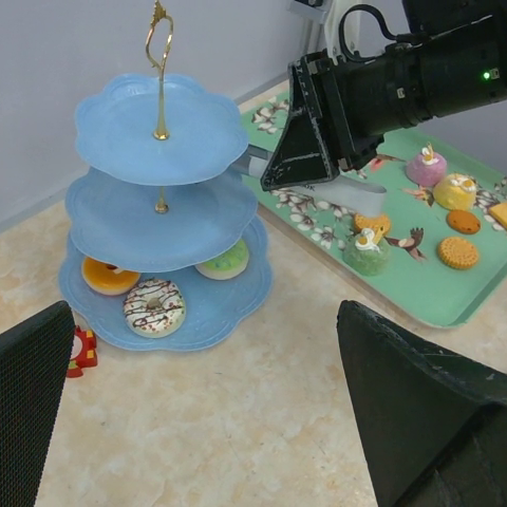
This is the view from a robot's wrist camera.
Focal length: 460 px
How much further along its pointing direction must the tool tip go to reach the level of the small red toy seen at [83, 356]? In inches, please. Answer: approximately 5.8 in
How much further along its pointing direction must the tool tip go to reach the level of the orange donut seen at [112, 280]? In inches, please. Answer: approximately 9.2 in
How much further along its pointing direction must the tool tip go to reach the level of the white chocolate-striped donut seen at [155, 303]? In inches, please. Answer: approximately 8.0 in
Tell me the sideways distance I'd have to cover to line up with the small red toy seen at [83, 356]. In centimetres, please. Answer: left by 12.9 cm
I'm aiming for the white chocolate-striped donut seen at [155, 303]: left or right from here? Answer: left
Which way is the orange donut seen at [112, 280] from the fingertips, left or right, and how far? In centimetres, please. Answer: left by 10.6 cm
